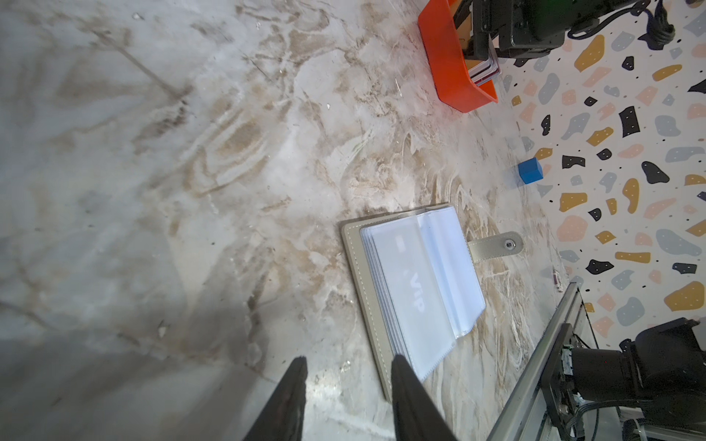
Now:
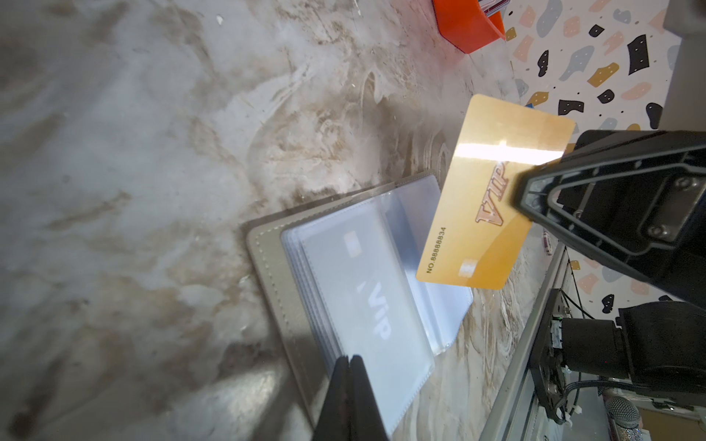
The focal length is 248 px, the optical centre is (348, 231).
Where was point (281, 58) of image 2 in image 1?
[357, 126]
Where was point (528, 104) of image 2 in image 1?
[534, 157]
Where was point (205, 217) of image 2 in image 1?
[321, 215]
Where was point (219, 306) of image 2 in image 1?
[326, 267]
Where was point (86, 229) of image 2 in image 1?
[275, 213]
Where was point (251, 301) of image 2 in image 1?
[341, 268]
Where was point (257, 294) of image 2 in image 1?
[345, 265]
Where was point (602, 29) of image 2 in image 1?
[596, 100]
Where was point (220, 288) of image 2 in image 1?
[327, 257]
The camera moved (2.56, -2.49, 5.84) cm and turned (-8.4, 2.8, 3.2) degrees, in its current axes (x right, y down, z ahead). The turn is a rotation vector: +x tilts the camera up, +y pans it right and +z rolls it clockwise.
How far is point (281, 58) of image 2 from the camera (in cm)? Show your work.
In image 1: (357, 126)
Lens distortion: small, but non-square pixels can throw off triangulation
Estimated depth ≈ 12.1 cm
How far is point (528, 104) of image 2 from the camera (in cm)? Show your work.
In image 1: (534, 157)
Lens distortion: small, but non-square pixels can throw off triangulation
Estimated depth ≈ 54.8 cm
